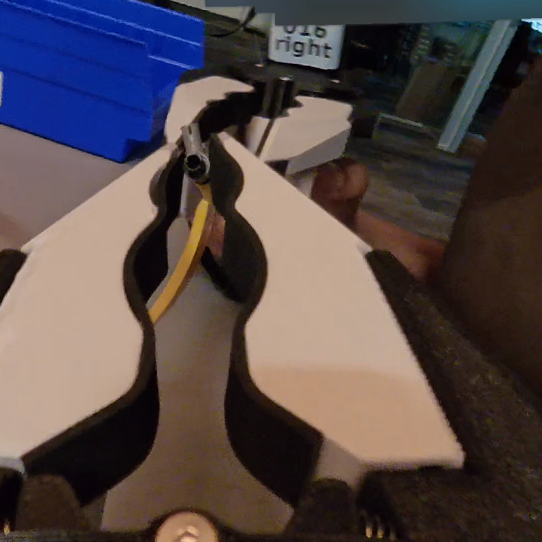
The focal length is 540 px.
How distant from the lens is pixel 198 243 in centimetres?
18.3

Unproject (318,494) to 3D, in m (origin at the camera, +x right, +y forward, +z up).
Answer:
(0.004, 0.064, -0.024)

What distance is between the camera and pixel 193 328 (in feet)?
0.946

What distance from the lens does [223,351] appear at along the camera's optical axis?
0.282 meters

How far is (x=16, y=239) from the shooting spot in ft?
0.976

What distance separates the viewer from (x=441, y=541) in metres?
0.063

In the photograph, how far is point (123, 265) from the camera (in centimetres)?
9.0

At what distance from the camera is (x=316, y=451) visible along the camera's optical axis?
7.0cm

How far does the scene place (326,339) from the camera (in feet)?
0.271

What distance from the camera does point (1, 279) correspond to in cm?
8.5
